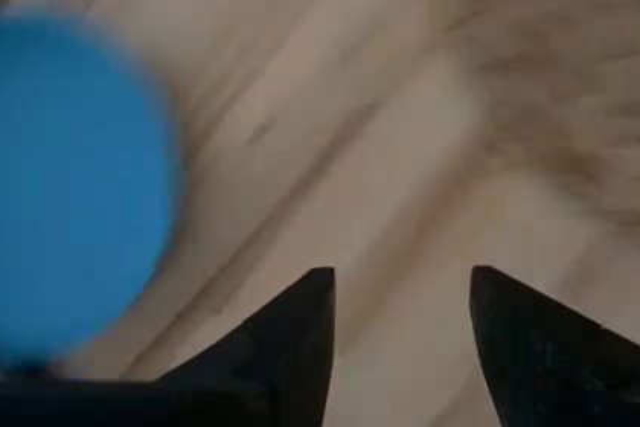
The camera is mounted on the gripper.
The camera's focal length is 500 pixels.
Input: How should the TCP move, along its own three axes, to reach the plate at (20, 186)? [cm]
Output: Left 22.7 cm / down 3.8 cm / forward 19.4 cm
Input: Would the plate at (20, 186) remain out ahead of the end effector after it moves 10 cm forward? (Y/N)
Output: Y
